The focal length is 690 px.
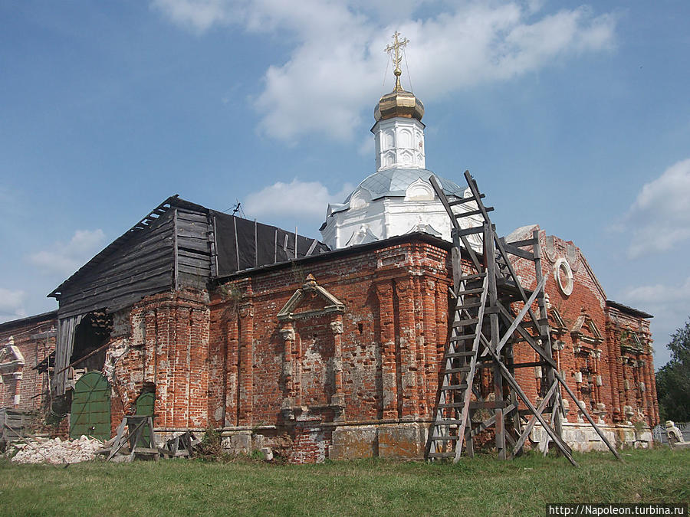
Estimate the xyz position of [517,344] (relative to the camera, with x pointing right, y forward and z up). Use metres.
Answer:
(3.92, 15.59, -1.95)

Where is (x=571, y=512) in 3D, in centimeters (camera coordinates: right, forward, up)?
(260, 785, -292)

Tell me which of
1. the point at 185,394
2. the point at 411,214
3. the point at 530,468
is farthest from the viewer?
the point at 411,214

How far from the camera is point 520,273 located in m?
16.0

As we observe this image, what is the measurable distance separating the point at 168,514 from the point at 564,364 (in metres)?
11.8

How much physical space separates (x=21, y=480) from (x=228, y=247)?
785 cm

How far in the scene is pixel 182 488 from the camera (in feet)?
33.2

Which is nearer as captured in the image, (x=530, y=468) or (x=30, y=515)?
(x=30, y=515)

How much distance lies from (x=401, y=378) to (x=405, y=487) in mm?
3664

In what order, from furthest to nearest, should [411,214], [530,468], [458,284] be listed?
[411,214]
[458,284]
[530,468]

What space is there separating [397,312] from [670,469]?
17.5 feet

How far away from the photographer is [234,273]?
1616 cm

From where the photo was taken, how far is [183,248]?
16.6 m

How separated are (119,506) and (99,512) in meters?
0.30

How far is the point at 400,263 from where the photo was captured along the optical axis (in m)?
13.4

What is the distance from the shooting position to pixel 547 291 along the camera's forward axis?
17.1 m

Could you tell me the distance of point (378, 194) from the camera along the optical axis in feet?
91.0

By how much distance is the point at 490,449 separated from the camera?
12.9 meters

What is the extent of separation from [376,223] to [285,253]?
8008mm

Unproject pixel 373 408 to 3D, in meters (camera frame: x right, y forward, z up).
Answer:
(0.55, 13.19, -2.89)

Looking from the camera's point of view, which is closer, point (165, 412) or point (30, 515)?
point (30, 515)

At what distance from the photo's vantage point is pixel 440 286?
13.7 metres

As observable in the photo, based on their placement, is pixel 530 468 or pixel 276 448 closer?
pixel 530 468
